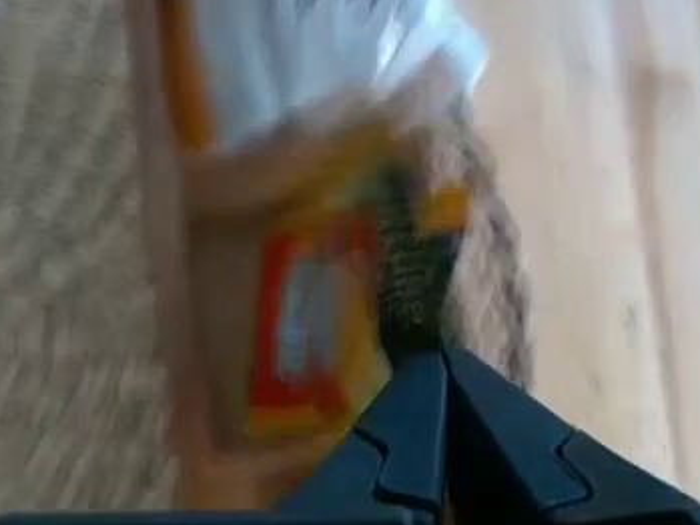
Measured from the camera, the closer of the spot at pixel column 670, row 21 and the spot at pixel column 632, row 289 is the spot at pixel column 632, row 289.
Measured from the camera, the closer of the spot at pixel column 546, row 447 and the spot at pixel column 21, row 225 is the spot at pixel column 546, row 447.
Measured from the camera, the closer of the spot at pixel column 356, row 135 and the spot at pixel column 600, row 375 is the spot at pixel column 356, row 135.
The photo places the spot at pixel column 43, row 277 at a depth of twenty centimetres.
